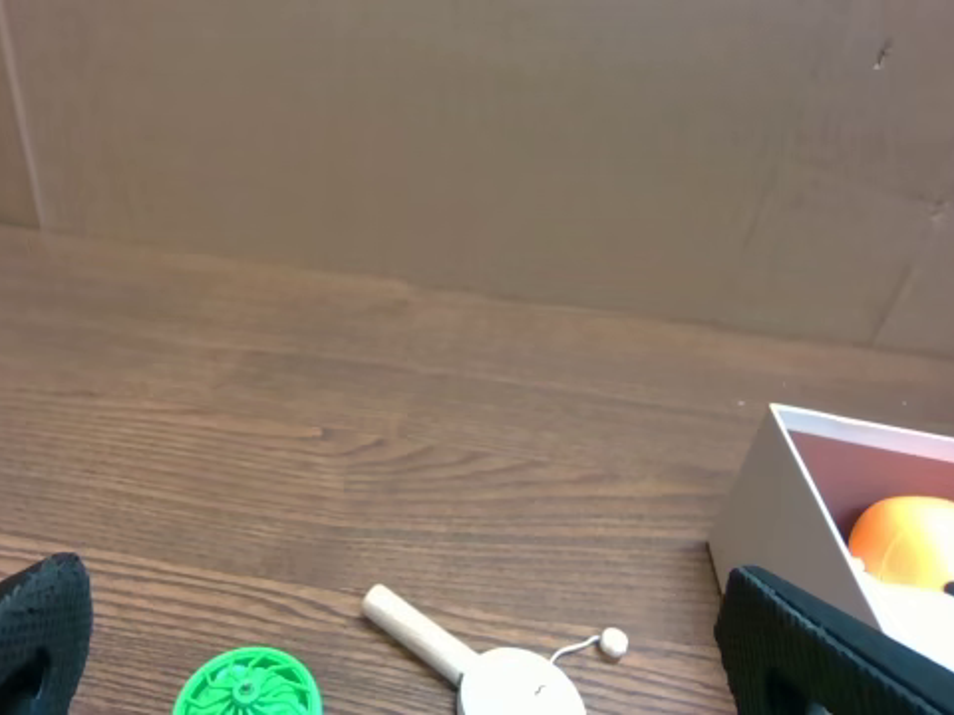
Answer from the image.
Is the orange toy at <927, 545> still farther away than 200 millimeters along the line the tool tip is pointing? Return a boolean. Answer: false
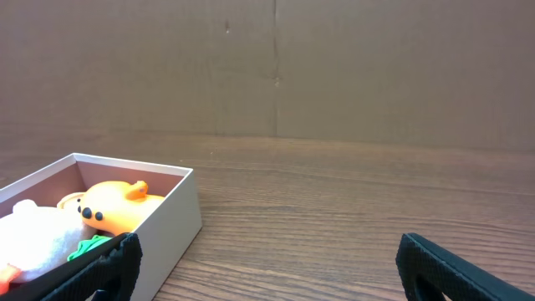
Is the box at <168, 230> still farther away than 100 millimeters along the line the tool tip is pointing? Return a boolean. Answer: true
